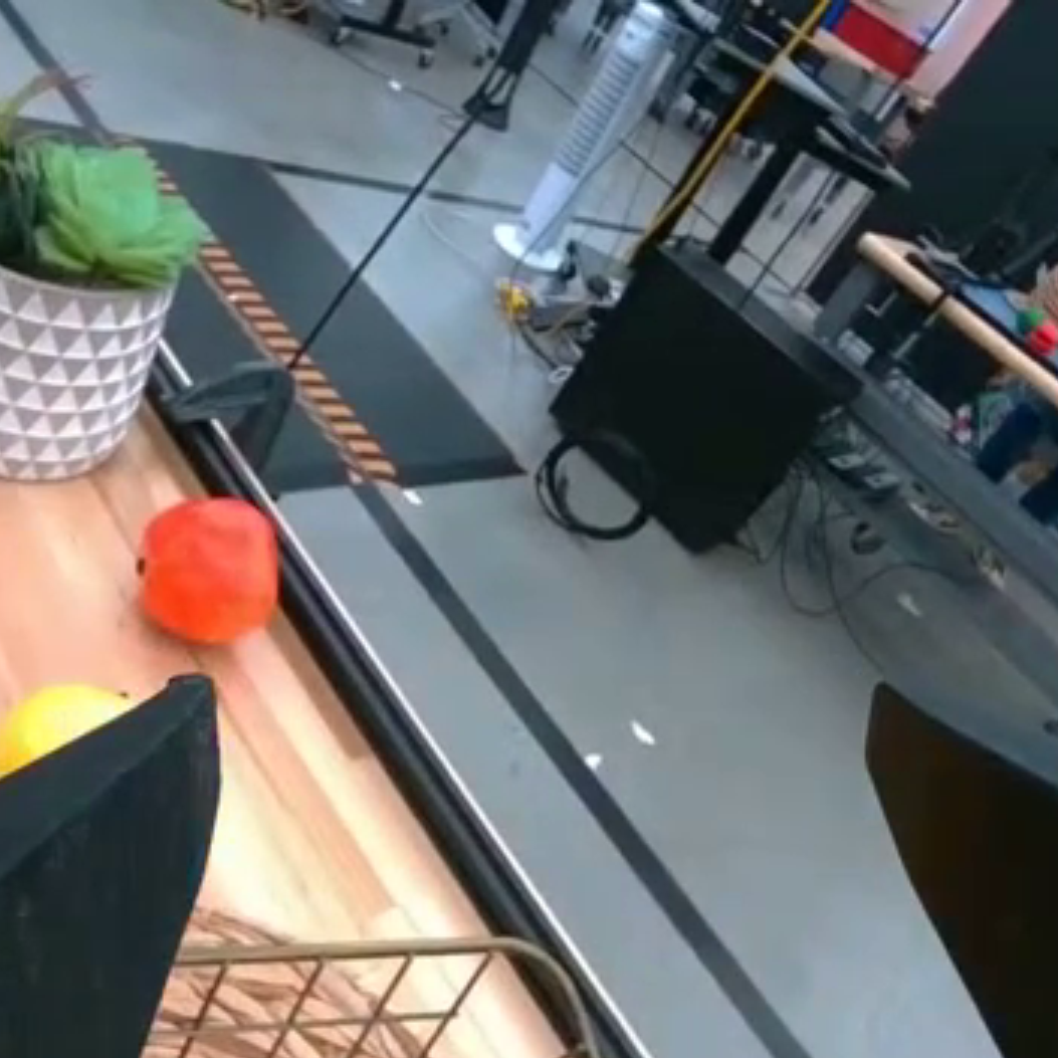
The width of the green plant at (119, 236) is 7.9 cm.
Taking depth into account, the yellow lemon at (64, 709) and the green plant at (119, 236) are 23.9 cm apart.
